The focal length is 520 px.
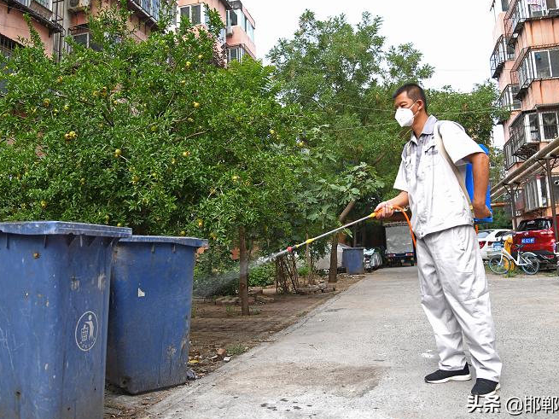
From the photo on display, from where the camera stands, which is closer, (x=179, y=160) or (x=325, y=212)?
(x=179, y=160)

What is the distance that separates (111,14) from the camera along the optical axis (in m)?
6.69

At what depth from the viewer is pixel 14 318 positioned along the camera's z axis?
8.70ft

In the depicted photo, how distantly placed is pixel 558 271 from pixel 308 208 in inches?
256

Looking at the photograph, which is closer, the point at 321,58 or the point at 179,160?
the point at 179,160

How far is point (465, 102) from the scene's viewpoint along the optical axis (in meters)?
20.4

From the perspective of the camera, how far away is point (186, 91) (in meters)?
5.64

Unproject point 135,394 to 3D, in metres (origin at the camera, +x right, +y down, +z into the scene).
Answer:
(-1.07, 1.37, 3.80)

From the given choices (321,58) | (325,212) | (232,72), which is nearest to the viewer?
(232,72)

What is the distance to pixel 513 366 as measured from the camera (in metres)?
4.09

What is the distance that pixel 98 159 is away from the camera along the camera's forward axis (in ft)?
16.3

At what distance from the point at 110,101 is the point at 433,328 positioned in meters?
3.84

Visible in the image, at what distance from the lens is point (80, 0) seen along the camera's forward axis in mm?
16116

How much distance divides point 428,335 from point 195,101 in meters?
3.64

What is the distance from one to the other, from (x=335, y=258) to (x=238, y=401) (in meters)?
14.9

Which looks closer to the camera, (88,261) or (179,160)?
(88,261)

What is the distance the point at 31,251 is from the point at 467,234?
2701 mm

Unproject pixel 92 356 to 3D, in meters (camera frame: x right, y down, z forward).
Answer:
(-1.06, 0.83, 2.91)

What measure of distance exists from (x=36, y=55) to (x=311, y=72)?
15.3 m

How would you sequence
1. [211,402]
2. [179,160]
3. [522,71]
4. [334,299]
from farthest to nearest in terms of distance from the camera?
[522,71]
[334,299]
[179,160]
[211,402]

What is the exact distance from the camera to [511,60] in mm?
36615

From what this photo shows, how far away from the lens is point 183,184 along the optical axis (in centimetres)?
538

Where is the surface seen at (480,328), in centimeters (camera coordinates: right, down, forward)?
(128, 76, 338)
